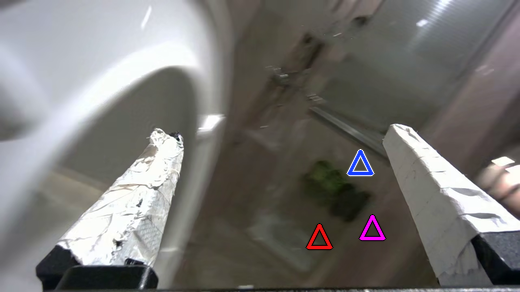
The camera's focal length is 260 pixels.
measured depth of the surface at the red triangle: 1.57 m
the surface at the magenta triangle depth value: 1.50 m
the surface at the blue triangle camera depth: 1.49 m
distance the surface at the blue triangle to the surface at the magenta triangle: 0.38 m
